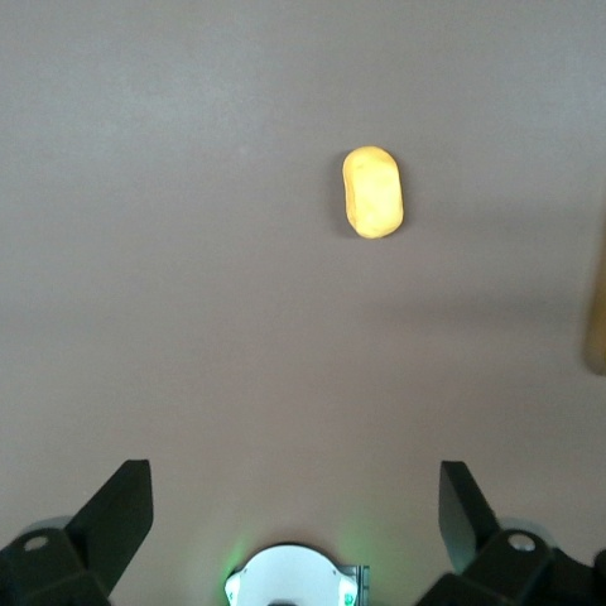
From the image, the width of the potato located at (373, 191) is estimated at 5.8 cm.
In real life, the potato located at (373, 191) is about 9.3 cm long.
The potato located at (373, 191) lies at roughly 48.6 cm from the camera.
